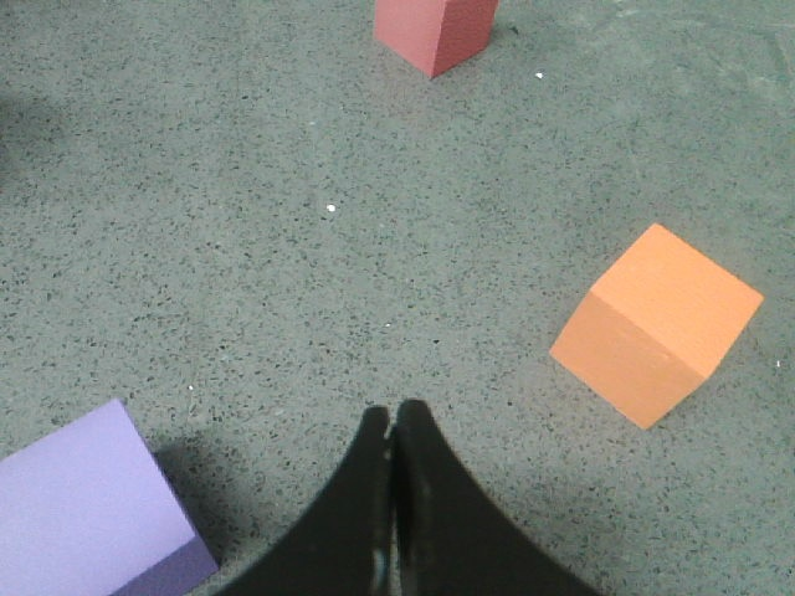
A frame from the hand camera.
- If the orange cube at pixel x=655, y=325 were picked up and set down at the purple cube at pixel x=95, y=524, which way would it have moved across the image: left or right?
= left
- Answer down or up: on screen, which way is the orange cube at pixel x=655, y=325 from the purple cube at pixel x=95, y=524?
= up
